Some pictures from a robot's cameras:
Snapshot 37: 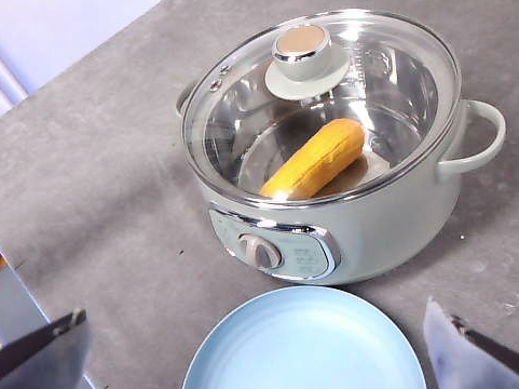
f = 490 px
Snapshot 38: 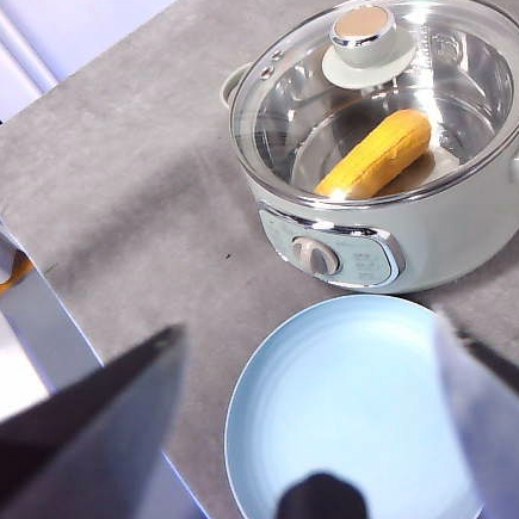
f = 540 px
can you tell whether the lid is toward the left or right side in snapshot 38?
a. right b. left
a.
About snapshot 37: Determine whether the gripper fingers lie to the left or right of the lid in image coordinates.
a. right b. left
b.
